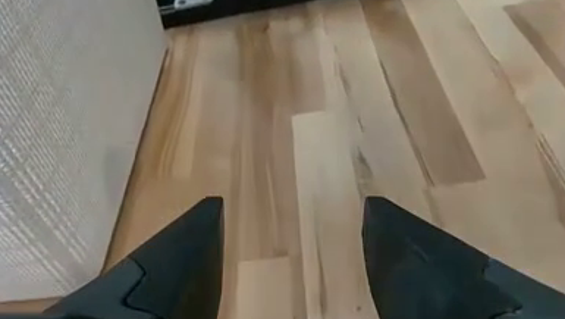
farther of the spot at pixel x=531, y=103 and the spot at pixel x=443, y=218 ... spot at pixel x=531, y=103
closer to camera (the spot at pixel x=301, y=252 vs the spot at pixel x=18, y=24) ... spot at pixel x=18, y=24
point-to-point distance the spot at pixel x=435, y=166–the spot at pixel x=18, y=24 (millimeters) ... 287
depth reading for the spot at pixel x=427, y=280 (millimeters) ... 77
